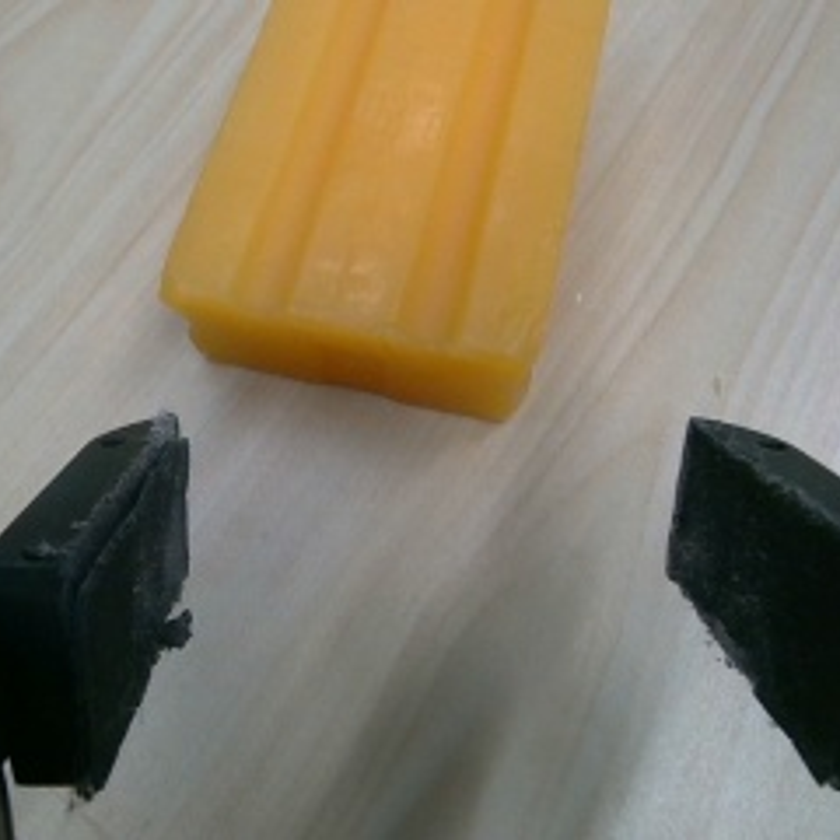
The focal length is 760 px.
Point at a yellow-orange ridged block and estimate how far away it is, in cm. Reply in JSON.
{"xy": [362, 271], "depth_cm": 13.8}
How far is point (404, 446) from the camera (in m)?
0.157
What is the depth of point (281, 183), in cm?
14.5
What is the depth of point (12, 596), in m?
0.067
